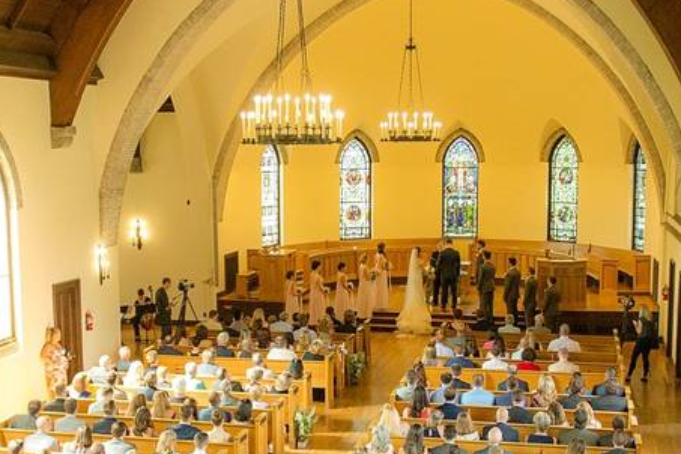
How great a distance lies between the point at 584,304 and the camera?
925 inches

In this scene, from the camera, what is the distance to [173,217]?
24.2 meters

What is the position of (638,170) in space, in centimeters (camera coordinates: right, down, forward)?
(745, -139, 2727)

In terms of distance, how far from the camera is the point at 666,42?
48.0 feet

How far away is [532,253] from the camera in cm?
2761

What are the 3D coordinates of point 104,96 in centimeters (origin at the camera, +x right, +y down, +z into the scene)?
(-401, -220, 1807)

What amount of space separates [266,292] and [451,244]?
566cm

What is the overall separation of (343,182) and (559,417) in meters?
16.5

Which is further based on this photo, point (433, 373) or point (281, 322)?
point (281, 322)

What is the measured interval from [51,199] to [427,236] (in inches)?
569

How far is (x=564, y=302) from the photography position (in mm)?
23441

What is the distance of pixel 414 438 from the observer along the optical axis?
11.5m

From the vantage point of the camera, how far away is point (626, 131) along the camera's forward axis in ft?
88.7

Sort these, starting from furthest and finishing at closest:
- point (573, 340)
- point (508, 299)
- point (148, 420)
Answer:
point (508, 299) > point (573, 340) > point (148, 420)

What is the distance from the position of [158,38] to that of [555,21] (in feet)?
27.0

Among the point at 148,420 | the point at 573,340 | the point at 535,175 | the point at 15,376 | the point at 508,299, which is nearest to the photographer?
the point at 148,420

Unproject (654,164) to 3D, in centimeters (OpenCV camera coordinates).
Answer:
(635, -124, 2203)

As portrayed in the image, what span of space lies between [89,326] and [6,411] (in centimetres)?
267

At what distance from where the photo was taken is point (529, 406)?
1455 cm

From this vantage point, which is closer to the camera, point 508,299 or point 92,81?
point 92,81

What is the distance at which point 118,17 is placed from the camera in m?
16.4

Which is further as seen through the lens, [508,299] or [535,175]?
[535,175]

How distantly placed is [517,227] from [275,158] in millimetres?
6763
